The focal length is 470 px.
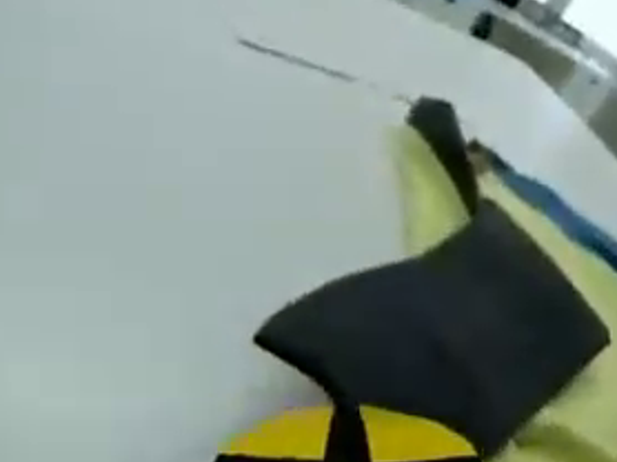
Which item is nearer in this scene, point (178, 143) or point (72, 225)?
point (72, 225)

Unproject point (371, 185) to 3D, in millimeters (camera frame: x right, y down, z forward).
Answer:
(46, -33, 340)

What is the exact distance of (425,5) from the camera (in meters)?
2.243

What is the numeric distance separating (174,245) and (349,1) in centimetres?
72.3

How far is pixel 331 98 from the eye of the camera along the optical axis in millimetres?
432

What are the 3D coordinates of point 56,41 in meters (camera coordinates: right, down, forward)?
(-0.216, -0.156, 0.334)

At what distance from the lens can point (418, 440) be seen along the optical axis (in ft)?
0.298

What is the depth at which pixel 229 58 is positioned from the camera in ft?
1.371

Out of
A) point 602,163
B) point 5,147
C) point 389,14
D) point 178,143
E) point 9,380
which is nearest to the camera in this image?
point 9,380

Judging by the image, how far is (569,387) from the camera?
0.248m

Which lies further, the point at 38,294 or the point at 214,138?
the point at 214,138

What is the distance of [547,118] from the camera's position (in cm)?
73.0

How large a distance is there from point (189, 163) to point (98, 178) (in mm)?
60

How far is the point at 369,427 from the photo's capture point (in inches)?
3.92

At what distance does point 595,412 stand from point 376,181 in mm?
226

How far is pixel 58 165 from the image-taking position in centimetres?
23.8

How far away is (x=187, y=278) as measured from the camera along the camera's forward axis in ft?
0.718

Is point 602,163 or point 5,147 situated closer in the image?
point 5,147

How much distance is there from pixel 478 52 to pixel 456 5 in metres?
1.637

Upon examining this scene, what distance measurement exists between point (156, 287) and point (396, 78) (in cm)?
43.5

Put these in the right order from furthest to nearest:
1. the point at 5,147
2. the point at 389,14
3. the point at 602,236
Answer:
the point at 389,14
the point at 602,236
the point at 5,147

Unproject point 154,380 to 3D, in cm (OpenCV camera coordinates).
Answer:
(-6.2, 6.0, 17.5)

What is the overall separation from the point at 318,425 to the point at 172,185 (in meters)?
0.191
